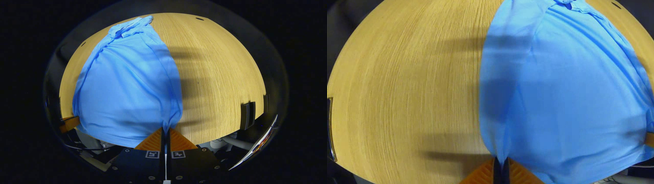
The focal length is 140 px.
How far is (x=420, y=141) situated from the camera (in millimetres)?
145

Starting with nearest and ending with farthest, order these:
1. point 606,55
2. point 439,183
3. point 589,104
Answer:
point 439,183 → point 589,104 → point 606,55

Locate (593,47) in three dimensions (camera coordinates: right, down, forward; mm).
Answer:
(172, -92, 179)

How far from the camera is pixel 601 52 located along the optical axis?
0.584 ft

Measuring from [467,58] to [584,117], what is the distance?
176 millimetres

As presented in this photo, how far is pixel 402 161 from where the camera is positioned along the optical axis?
0.443ft

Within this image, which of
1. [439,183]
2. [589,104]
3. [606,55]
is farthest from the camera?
[606,55]

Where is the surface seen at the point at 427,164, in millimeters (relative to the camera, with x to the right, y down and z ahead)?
(-79, 97, 135)

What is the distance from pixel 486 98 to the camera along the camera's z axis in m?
0.159

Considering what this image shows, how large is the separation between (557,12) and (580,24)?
52 mm

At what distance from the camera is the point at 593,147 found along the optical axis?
13.0 centimetres

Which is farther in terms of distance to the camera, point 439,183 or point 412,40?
point 412,40

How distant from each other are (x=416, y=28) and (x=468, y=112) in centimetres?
20.0

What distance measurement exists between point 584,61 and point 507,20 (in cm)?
14.0

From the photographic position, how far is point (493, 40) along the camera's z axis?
0.186m

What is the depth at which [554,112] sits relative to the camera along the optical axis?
151mm

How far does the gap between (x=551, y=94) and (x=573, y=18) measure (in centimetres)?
19.7

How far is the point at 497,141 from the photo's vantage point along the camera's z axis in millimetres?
141

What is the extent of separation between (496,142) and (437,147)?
70mm

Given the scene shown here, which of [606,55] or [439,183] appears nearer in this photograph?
[439,183]

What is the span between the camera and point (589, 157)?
0.126 m

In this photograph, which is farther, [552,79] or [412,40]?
[412,40]

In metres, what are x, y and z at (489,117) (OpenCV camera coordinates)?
(-0.001, 0.032, 0.151)
